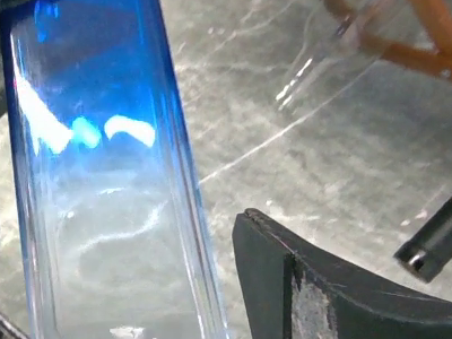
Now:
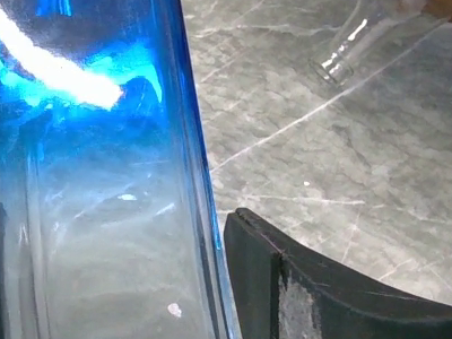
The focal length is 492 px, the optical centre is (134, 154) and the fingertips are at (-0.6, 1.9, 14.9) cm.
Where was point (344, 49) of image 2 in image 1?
[294, 83]
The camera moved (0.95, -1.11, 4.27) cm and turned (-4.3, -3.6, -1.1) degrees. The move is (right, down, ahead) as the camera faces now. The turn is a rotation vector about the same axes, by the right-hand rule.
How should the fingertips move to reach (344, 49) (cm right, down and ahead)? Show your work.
Match in image 1: (294, 83)
Lens distortion: small
With the camera's turn undone = (294, 83) rotated by (4.3, 3.6, 1.1) degrees = (333, 46)
Shift in x = 333 - 344 = -11 px
Pixels from centre = 333 - 134 = 199 px
Depth = (focal length * move right - pixels from centre * move ahead) / shift = (492 * 0.95 - 199 * 4.27) / (-11) = (467.4 - 849.73) / (-11) = -382.33 / (-11) = 34.8 cm
Right of the camera = (x - centre x) * depth / focal length = (344 - 134) * 34.8 / 492 = 14.9 cm
Down from the camera = (y - centre y) * depth / focal length = (49 - 154) * 34.8 / 492 = -7.4 cm
Offset = (right, down, depth) - fingertips = (14.9, -7.4, 34.8) - (-0.6, 1.9, 14.9) = (15.5, -9.3, 19.9) cm
Between the fingers? no
